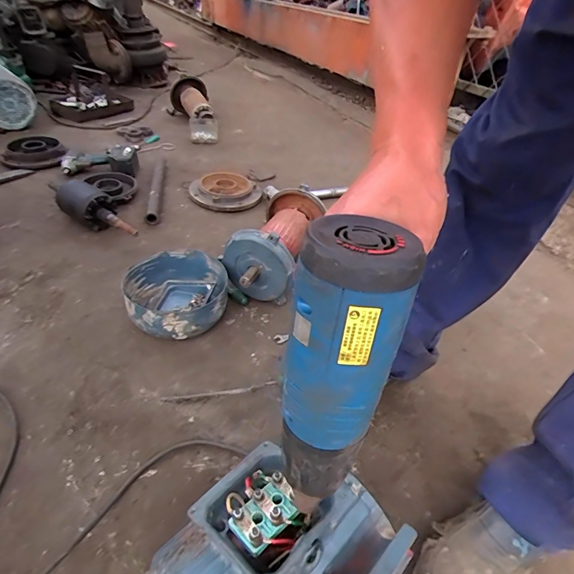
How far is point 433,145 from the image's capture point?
277mm

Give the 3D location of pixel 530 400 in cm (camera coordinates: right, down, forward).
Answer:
(49.7, 23.1, 79.3)

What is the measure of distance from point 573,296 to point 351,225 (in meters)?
1.164

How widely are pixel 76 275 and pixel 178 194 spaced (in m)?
0.484

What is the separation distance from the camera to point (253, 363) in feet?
2.658

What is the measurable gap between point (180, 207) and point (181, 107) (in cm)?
78.2

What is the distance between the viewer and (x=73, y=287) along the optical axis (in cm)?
93.0

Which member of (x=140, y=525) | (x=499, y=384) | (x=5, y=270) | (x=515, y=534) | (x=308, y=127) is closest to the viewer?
(x=515, y=534)

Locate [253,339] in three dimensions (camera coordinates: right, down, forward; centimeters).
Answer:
(-7.5, 11.8, 86.9)

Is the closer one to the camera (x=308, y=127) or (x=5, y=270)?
(x=5, y=270)

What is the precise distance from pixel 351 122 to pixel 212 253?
4.135ft

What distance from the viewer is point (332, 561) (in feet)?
1.231

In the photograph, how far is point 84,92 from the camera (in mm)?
1824

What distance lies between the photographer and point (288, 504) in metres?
0.374

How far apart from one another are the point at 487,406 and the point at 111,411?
0.717 m

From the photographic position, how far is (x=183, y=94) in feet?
5.764

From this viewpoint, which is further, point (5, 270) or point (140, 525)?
point (5, 270)

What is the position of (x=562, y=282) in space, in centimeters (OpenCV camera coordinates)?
(80.6, -1.2, 113.6)

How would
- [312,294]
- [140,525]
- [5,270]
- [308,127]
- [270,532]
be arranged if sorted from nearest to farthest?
1. [312,294]
2. [270,532]
3. [140,525]
4. [5,270]
5. [308,127]

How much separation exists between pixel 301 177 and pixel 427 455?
47.28 inches

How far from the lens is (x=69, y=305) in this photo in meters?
0.891

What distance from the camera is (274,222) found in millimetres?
985

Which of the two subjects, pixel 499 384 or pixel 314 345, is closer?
pixel 314 345
